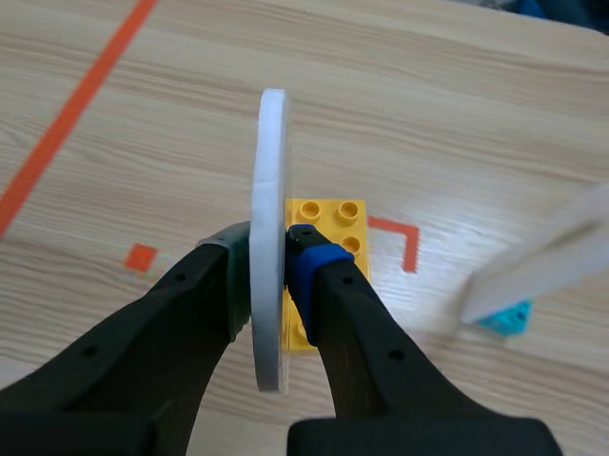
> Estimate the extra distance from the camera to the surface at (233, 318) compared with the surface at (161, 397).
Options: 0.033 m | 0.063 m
0.033 m
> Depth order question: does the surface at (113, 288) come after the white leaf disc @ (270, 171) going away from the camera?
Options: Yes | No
Yes
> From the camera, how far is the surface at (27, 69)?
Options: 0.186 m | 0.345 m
0.345 m
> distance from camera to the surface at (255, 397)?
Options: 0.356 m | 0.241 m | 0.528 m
0.241 m
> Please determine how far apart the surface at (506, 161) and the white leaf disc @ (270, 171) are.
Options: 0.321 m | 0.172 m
0.321 m
